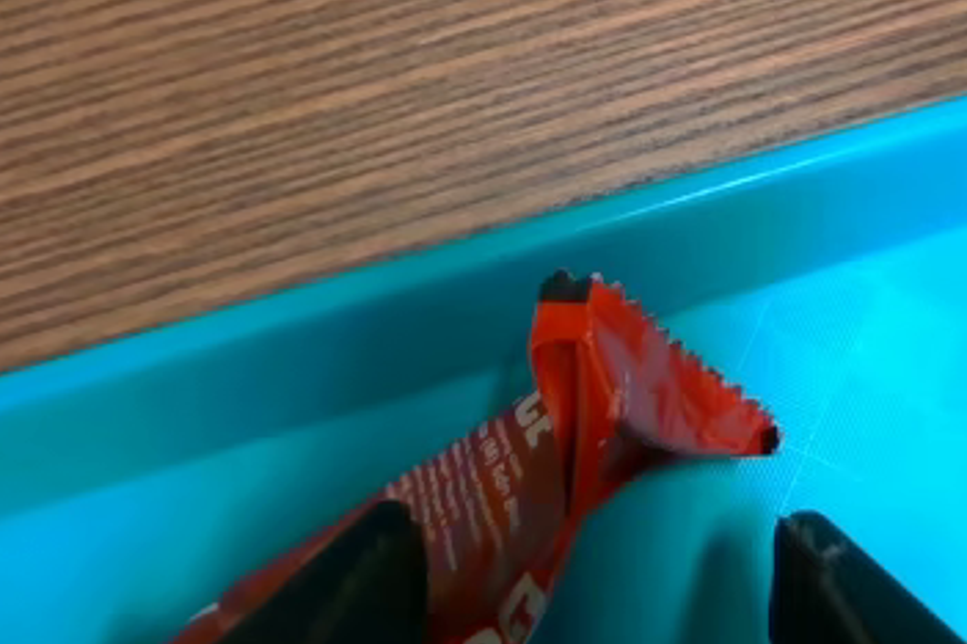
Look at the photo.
Operator: If the image is split into two equal columns numbered 0 and 1 from the right, which holds the crinkled red wrapper at [632, 408], column 0 or column 1?
Options: column 1 | column 0
Robot: column 0
Operator: In a horizontally flipped, selfie-style version of this photo, is the crinkled red wrapper at [632, 408] on the left or right?
Options: right | left
Robot: left
